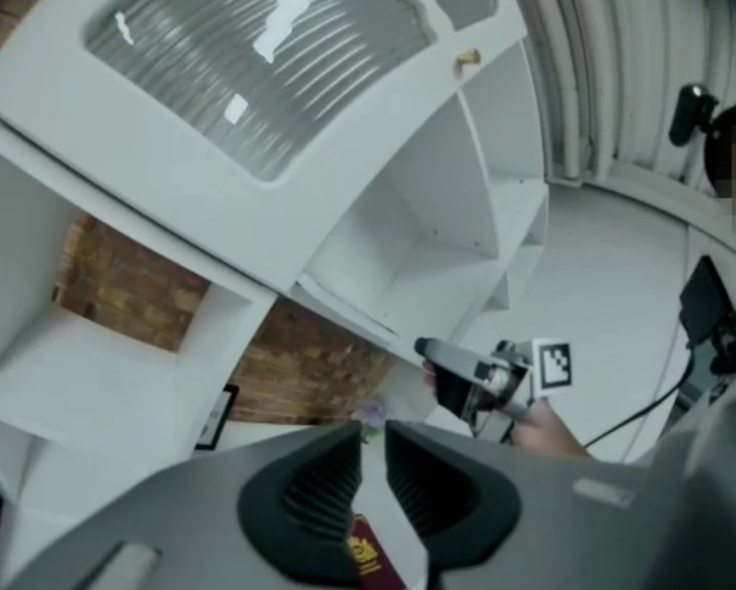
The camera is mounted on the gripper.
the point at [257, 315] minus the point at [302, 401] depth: -0.516m.
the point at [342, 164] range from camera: 0.162m.
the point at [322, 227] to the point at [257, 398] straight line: 0.624m.
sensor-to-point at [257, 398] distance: 0.576m.
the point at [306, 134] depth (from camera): 0.143m.
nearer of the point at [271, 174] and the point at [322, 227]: The point at [271, 174].
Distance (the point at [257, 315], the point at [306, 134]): 0.154m.
